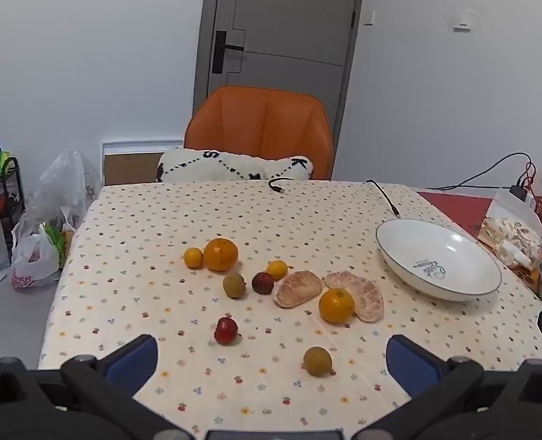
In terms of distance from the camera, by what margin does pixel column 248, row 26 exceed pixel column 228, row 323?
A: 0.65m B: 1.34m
B
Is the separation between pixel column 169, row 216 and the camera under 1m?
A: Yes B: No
A
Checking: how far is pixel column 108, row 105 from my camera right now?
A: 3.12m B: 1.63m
B
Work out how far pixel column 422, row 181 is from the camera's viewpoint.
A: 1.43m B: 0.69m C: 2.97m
A
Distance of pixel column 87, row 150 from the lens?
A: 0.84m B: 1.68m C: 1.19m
B
